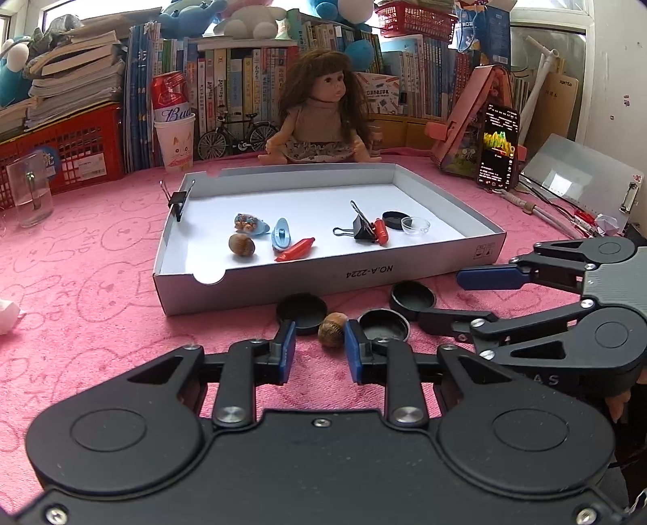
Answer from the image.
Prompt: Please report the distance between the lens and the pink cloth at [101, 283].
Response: Depth: 0.211 meters.

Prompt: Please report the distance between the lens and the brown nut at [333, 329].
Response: Depth: 0.174 meters.

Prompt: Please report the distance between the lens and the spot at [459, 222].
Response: Depth: 0.322 meters.

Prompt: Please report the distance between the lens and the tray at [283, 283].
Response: Depth: 0.202 meters.

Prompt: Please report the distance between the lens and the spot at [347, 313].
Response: Depth: 0.207 meters.

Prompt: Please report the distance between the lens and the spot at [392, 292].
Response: Depth: 0.213 meters.

